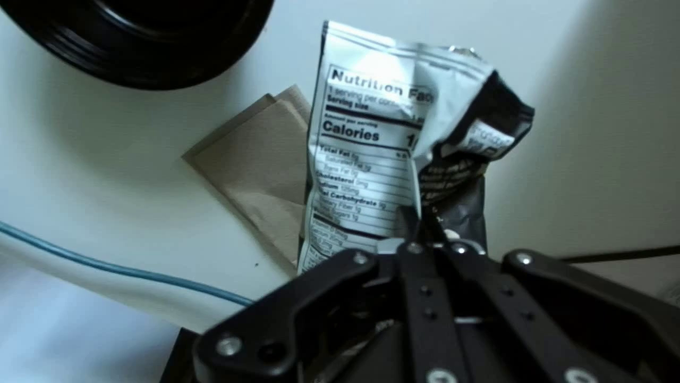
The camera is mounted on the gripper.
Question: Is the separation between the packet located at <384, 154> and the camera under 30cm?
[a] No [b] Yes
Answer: b

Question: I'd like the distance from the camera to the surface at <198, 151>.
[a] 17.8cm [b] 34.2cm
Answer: b

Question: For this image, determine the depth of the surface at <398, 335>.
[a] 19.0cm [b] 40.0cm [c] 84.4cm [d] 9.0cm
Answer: d

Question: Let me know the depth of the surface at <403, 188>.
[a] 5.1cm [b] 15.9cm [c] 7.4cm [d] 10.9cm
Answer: b

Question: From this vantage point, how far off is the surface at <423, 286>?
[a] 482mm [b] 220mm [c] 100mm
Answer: c

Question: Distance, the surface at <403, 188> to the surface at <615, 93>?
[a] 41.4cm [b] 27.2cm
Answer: b

